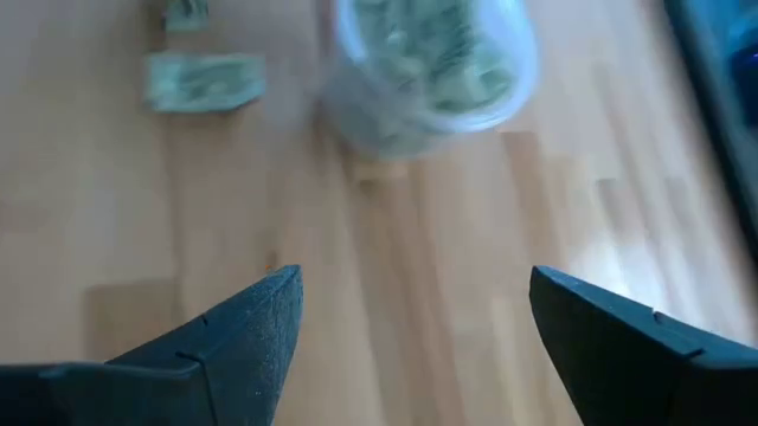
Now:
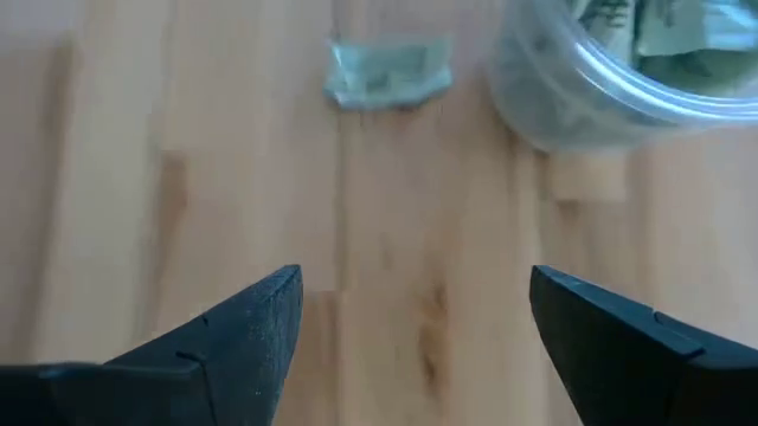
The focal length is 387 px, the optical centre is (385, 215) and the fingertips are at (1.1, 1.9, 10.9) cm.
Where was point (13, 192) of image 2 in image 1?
out of view
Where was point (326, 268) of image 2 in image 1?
[163, 257]
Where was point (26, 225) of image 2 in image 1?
out of view
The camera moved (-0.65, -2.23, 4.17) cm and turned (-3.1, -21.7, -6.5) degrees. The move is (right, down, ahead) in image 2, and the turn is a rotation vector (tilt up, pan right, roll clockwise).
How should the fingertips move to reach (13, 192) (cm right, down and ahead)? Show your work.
In image 1: out of view, so can't triangulate
Depth ≈ 17.3 cm
Right of the camera ≈ -16.9 cm
Down from the camera ≈ -1.0 cm
Offset = (right, down, depth) − fingertips = (-16.9, -1.0, 17.3) − (1.1, 1.9, 10.9) = (-18.0, -2.9, 6.4) cm
Between the fingers? no
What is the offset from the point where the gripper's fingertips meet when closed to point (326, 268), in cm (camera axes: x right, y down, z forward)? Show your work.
In image 1: (163, 257)
Lens distortion: small
Corrected for the turn = (163, 257) rotated by (3.1, 21.7, 6.5) degrees = (328, 217)
Shift in y = 217 − 268 = -51 px
Pixels from centre = 217 − 215 = 2 px
Depth = (focal length × move down − pixels from centre × move ahead) / shift = (387 × (-2.23) − 2 × 4.17) / (-51) = (-863.01 − 8.34) / (-51) = -871.35 / (-51) = 17.1 cm
Right of the camera = (x − centre x) × depth / focal length = (326 − 385) × 17.1 / 387 = -2.6 cm
Down from the camera = (y − centre y) × depth / focal length = (268 − 215) × 17.1 / 387 = 2.3 cm
Offset = (right, down, depth) − fingertips = (-2.6, 2.3, 17.1) − (1.1, 1.9, 10.9) = (-3.7, 0.4, 6.2) cm
Between the fingers? no
